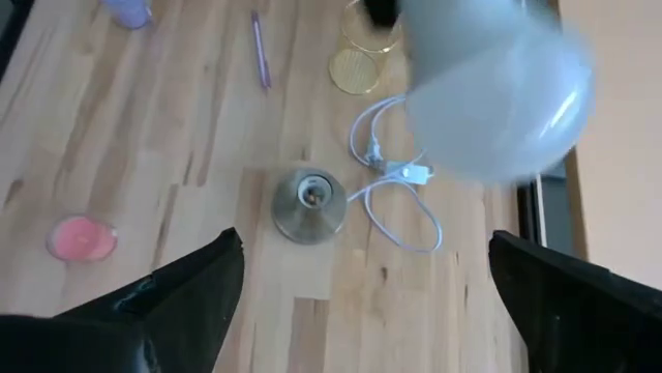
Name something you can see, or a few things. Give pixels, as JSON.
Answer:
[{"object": "white cord", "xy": [398, 207]}]

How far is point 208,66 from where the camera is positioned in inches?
18.92

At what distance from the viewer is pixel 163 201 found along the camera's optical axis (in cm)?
42.1

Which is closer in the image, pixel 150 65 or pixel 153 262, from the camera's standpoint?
pixel 153 262

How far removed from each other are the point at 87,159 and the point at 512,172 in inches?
19.15

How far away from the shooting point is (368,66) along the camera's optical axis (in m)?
0.52

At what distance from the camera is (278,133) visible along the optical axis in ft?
1.54

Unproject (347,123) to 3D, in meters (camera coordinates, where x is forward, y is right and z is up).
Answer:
(0.491, 0.014, 0.095)

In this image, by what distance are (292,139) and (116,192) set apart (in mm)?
232

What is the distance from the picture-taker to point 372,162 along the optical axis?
1.538 feet

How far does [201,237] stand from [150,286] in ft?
1.23

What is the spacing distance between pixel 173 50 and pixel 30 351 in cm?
52.9

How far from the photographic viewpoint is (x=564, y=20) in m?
0.65

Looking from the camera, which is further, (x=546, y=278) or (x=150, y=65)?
(x=150, y=65)

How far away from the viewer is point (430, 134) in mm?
117

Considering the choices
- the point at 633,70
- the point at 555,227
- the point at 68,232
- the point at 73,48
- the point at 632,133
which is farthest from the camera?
the point at 633,70

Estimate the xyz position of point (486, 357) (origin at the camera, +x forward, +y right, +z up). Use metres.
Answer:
(0.434, 0.194, -0.220)

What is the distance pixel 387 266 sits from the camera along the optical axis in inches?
17.51
